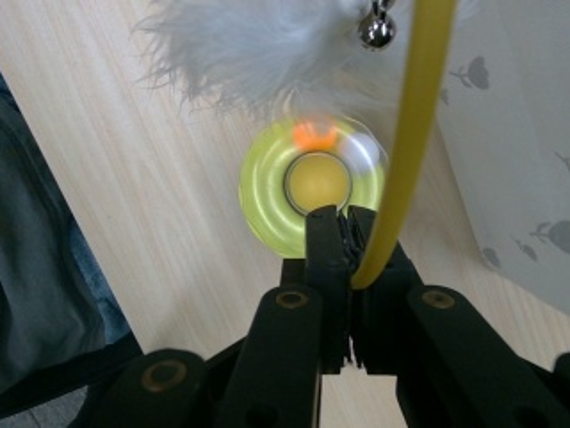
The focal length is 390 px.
[request] How far into the scene is point (506, 359), counting from the camera? In cm, please.
[reply] 5.5 cm or so.
[request] Is point (524, 236) or point (79, 312) the nearer one?
[reply] I'd say point (524, 236).
[request] How much distance separates the camera from point (91, 97)? In cm, please.
[reply] Around 29.1 cm.
[request] between point (478, 56) and point (84, 371) which is further from camera
[reply] Point (84, 371) is more distant.
[request] How far is point (266, 398) from me, looking through this camera? In cm, please.
[reply] I'd say 5.2 cm.
[request] how far between point (91, 97) and point (79, 312)
In cm, please.
[reply] About 19.1 cm apart.
